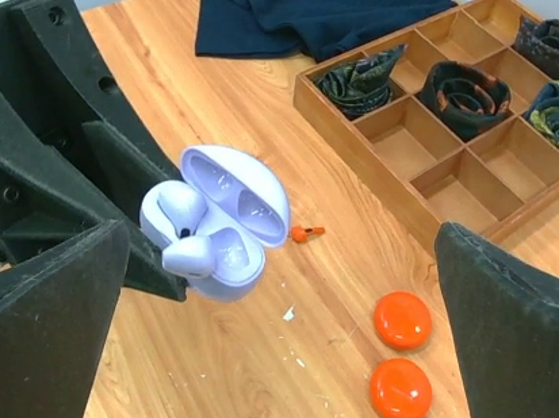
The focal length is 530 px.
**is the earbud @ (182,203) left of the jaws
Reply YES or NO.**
YES.

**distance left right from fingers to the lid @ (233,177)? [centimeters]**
From here, 1.7 centimeters to the left.

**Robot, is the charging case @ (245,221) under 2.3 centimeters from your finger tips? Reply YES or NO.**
NO.

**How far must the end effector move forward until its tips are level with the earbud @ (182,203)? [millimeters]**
Close to 23 millimeters.

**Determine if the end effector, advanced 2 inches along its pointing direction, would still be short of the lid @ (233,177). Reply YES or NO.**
NO.

